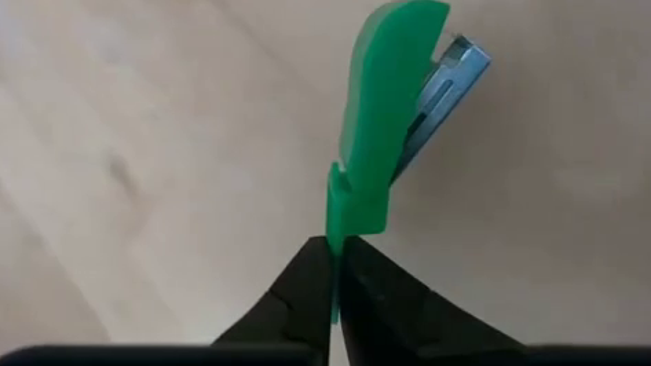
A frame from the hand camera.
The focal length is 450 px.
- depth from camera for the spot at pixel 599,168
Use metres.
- 0.103 m
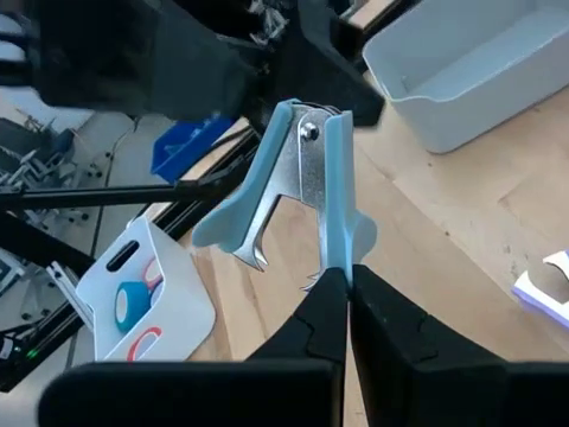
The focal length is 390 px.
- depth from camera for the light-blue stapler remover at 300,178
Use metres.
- 0.101 m
